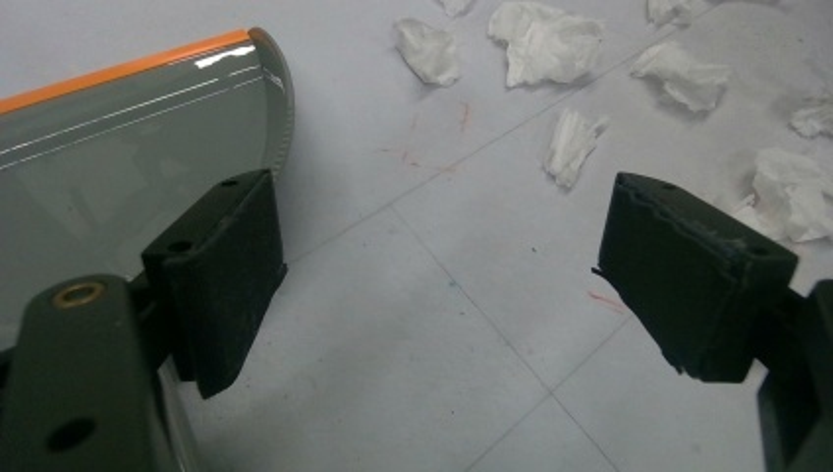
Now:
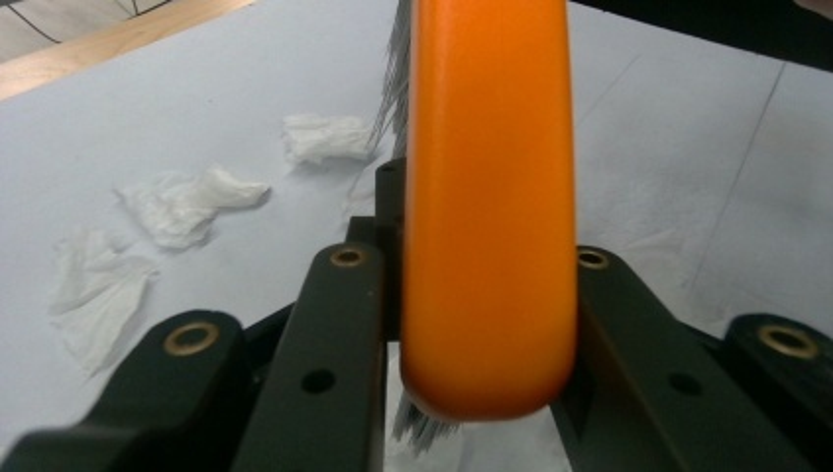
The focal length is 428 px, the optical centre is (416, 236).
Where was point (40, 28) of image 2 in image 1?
out of view
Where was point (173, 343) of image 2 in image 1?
on the gripper
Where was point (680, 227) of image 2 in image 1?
out of view
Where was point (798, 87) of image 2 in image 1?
out of view
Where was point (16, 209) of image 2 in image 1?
out of view
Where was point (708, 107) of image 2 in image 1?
out of view
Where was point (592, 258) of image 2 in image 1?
on the gripper
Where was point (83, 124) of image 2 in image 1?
out of view
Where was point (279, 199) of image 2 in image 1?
out of view
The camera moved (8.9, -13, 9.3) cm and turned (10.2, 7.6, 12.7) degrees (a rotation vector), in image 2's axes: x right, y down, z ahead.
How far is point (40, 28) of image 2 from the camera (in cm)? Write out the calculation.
Match in image 1: out of view, so can't triangulate
Depth by eye ≈ 117.5 cm
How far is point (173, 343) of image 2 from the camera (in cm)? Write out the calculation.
Match in image 1: it moves with the camera, so can't triangulate
Depth by eye ≈ 6.2 cm
